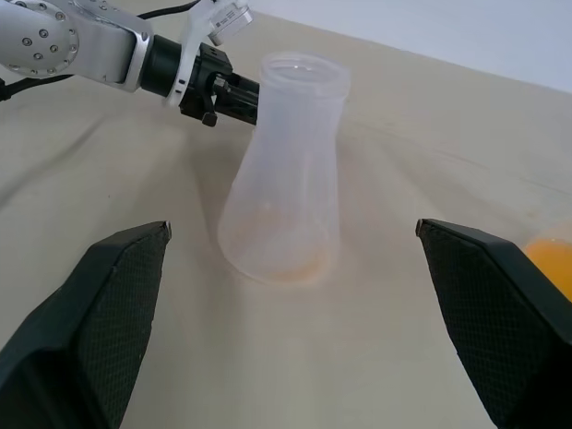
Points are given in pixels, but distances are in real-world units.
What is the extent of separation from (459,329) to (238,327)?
155mm

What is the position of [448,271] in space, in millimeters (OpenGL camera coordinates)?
(38, -13, -85)

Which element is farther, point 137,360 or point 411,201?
point 411,201

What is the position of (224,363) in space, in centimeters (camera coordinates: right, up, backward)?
(-3.3, -8.1, -19.6)

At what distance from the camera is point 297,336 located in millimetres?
214

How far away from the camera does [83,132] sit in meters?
0.35

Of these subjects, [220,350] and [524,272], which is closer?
[524,272]

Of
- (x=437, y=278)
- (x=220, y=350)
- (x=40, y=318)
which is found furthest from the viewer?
(x=220, y=350)

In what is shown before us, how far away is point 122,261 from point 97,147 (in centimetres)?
31.1

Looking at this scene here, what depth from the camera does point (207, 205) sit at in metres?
0.29

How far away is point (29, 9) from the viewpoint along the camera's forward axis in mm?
216

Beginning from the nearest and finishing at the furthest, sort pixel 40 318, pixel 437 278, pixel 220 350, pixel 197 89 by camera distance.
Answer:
pixel 40 318, pixel 437 278, pixel 220 350, pixel 197 89

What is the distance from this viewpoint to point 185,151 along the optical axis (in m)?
0.34

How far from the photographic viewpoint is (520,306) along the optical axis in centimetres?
6.3

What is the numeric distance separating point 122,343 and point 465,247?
0.07 metres

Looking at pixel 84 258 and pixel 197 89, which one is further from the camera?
pixel 197 89

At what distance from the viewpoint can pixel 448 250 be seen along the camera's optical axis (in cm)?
8.5

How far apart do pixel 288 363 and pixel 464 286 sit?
14.4cm

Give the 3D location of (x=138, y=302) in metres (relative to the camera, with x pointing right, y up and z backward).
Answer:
(-0.030, -0.018, -0.074)

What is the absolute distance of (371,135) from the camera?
417 mm

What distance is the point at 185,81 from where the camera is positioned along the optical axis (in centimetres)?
27.0

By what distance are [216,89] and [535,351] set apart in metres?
0.27

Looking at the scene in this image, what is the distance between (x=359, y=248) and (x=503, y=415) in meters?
0.20
